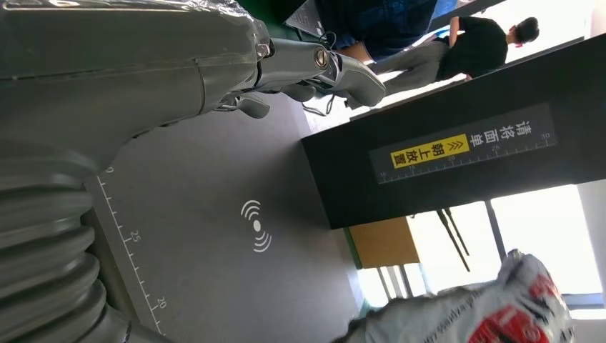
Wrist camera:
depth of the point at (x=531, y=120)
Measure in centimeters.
33.4 centimeters.
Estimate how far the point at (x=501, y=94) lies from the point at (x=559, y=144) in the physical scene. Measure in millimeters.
80 millimeters.
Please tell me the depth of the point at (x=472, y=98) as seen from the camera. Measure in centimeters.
35.6 centimeters.
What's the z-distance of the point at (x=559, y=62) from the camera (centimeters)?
31.4 centimeters.
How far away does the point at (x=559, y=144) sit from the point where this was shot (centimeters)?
32.8 centimeters.
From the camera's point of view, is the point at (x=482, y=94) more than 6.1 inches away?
Yes.
